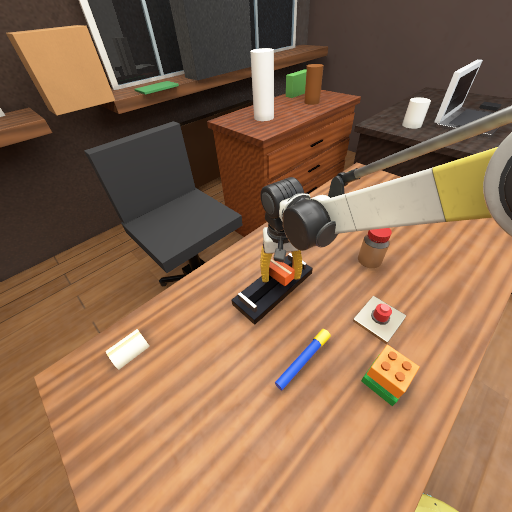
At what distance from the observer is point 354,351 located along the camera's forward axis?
23.92 inches

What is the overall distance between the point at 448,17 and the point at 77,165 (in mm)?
2900

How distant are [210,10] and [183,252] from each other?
5.133 feet

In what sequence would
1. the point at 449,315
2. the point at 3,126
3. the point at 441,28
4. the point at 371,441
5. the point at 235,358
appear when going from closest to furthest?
the point at 371,441
the point at 235,358
the point at 449,315
the point at 3,126
the point at 441,28

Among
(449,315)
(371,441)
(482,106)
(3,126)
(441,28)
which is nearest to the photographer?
(371,441)

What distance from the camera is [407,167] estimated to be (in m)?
1.60

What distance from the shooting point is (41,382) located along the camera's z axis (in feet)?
1.96

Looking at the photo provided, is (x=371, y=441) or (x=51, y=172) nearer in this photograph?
(x=371, y=441)

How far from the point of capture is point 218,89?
2299mm

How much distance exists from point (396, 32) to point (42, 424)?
3549 mm

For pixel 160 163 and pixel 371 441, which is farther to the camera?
pixel 160 163

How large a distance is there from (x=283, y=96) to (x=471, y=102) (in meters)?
1.33

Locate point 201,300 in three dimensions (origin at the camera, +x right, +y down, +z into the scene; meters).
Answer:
(-0.153, 0.125, 0.733)

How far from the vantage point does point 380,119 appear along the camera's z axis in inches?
67.57

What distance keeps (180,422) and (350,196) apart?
533 millimetres

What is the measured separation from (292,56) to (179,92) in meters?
1.17

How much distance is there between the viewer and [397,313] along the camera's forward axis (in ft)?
2.16

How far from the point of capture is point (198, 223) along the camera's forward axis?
1361 mm

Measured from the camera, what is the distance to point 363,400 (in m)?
0.54

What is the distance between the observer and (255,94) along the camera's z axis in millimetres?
1444

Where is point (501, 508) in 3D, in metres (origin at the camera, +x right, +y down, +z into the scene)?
(0.881, 0.906, 0.937)

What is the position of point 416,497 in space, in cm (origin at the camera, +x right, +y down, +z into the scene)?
(26.4, 39.8, 43.0)

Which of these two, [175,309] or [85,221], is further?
[85,221]
